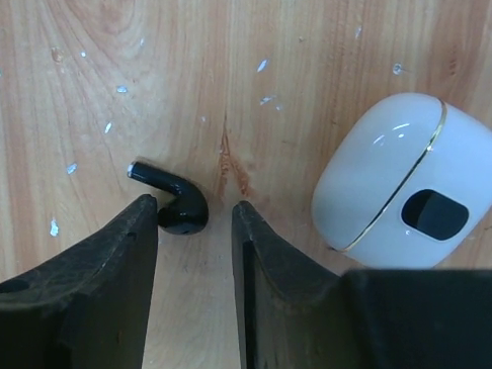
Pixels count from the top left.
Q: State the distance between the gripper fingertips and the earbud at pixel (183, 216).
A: The Euclidean distance from the gripper fingertips to the earbud at pixel (183, 216) is 0.5 centimetres.
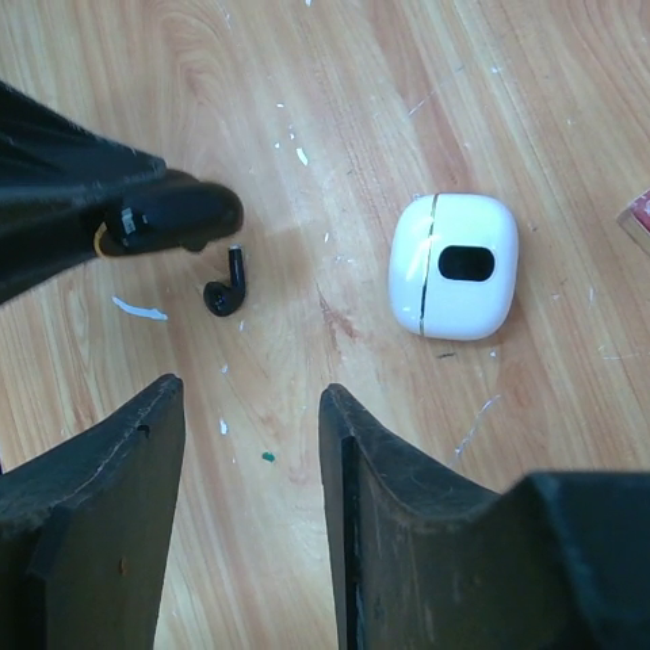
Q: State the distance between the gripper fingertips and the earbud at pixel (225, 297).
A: The Euclidean distance from the gripper fingertips to the earbud at pixel (225, 297) is 11.1 centimetres.
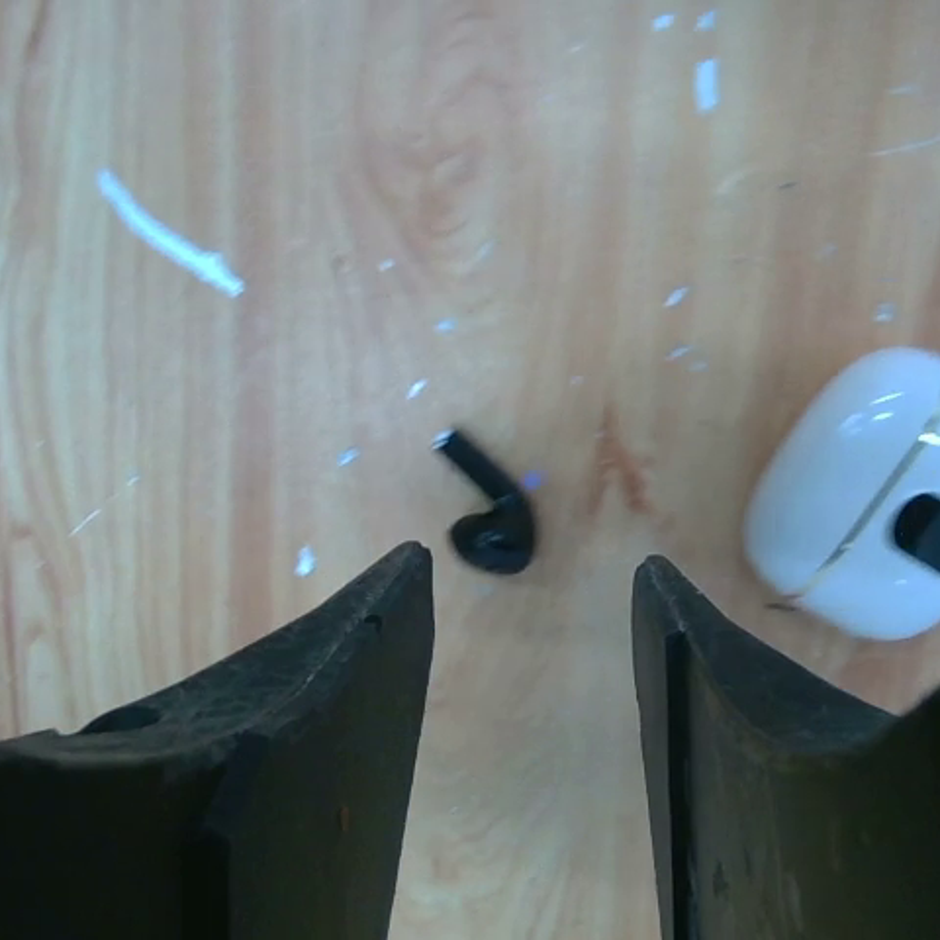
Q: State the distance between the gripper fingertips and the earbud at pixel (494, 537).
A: The Euclidean distance from the gripper fingertips to the earbud at pixel (494, 537) is 2.9 centimetres.
